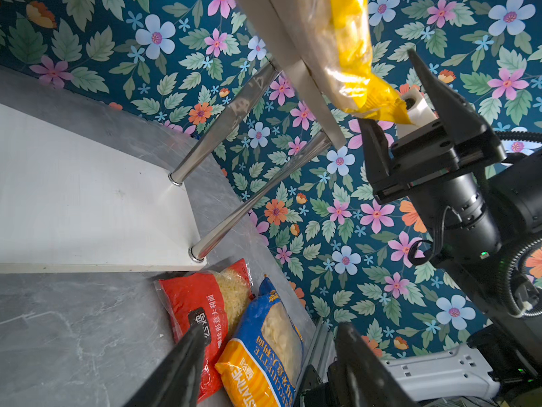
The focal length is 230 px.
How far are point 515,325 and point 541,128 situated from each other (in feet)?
1.748

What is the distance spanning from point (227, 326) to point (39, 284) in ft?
0.809

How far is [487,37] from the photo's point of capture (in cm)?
57.1

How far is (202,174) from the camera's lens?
2.269ft

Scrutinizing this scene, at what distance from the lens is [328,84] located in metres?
0.123

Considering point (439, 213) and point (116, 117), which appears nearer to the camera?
point (439, 213)

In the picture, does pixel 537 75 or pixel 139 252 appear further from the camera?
pixel 537 75

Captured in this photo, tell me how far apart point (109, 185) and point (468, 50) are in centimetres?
85.7

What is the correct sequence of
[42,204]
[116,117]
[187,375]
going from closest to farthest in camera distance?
[187,375]
[42,204]
[116,117]

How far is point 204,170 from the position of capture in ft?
2.349

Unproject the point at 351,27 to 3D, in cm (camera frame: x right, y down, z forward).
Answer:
(3.5, -7.1, 9.8)

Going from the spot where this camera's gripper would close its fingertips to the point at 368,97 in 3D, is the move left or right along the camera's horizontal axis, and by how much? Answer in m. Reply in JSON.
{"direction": "right", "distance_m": 0.061}

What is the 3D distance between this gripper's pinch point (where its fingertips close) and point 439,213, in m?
0.211

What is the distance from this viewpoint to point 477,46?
0.578 metres

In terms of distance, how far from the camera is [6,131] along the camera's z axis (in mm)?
261

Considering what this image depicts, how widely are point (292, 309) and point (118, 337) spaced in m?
0.449

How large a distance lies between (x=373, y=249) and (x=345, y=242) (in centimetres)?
8.4

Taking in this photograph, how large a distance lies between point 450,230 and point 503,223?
0.054 metres

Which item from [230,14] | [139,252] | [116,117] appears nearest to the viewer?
[139,252]

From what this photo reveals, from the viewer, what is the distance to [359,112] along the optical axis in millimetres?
151

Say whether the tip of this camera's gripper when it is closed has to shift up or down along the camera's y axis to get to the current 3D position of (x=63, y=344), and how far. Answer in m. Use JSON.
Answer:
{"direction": "down", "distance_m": 0.090}

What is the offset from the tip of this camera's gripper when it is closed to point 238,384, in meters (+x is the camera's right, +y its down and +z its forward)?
(-0.045, 0.184, 0.221)

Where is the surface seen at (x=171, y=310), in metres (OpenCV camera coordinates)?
(-0.146, 0.146, 0.332)

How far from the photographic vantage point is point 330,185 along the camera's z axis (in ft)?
2.412

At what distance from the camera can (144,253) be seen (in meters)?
0.307

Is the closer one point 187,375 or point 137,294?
point 187,375

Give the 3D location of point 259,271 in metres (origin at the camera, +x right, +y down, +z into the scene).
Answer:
(-0.033, 0.174, 0.623)
